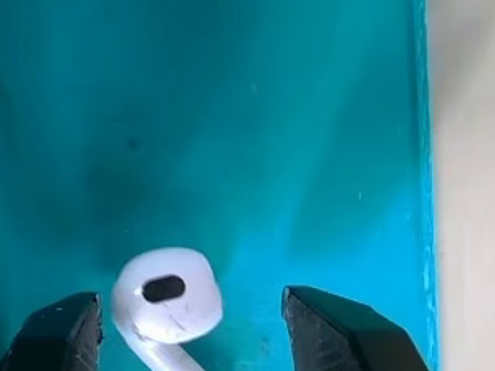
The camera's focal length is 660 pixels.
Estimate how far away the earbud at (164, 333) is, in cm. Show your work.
Actual span ≈ 1.4 cm
Endpoints: (120, 335), (208, 332)
Span in the image = √((208 - 120)² + (335 - 332)²) = 88 px
Distance from the camera = focal length × actual span / span in the image = 660 × 1.4 / 88 = 10.5 cm
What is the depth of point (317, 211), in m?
0.113
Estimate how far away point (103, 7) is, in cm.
10.2
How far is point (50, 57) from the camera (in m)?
0.104
